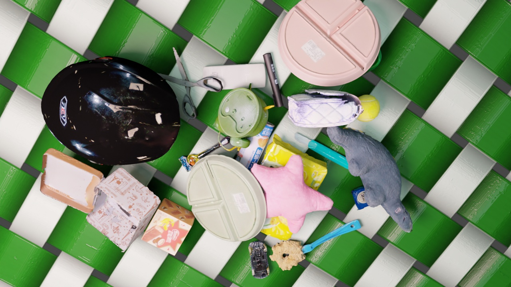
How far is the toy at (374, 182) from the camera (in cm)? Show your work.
Edge pixels: (349, 128), (409, 232)
Physical span across the line of sight ≈ 29.0 cm
Apparent span = √((409 − 349)² + (232 − 128)²) = 120 px
Focal length ≈ 370 px
Distance = focal length × physical span / apparent span = 370 × 29.0 / 120 = 89.4 cm
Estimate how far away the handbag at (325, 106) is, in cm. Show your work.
Edge pixels: (288, 109), (363, 109)
Physical span across the line of sight ≈ 16.6 cm
Apparent span = 363 − 288 = 75 px
Distance = focal length × physical span / apparent span = 370 × 16.6 / 75 = 81.9 cm
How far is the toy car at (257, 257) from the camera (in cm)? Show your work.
Edge pixels: (256, 241), (262, 278)
Physical span across the line of sight ≈ 10.2 cm
Apparent span = √((262 − 256)² + (278 − 241)²) = 37 px
Distance = focal length × physical span / apparent span = 370 × 10.2 / 37 = 102.0 cm
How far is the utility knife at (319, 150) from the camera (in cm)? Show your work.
Edge pixels: (294, 135), (348, 164)
Physical span across the line of sight ≈ 15.3 cm
Apparent span = √((348 − 294)² + (164 − 135)²) = 61 px
Distance = focal length × physical span / apparent span = 370 × 15.3 / 61 = 92.8 cm
